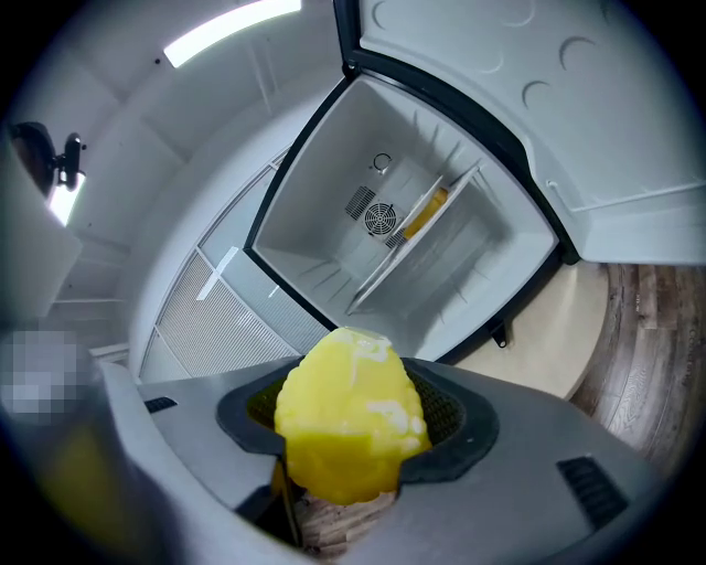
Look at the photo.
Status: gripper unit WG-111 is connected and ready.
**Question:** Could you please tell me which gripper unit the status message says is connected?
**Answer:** Unit WG-111.

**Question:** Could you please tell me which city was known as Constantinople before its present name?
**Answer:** Istanbul was formerly known as Constantinople.

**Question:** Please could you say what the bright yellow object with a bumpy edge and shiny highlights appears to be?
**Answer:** It appears to be a piece of corn, possibly a toy one.

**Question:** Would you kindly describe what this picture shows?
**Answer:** A gripper holds a bumpy yellow object that looks like a piece of corn in front of an open mini fridge, which has another yellow item on its shelf.

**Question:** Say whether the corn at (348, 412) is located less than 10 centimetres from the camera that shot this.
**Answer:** Yes

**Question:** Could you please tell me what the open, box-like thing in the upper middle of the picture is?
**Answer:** It looks like a small refrigerator with its door open.

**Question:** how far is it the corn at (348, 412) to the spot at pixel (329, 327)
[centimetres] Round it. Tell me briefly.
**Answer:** It's about 25 centimetres.

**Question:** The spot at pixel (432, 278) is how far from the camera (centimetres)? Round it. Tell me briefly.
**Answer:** Approximately 42 centimetres.

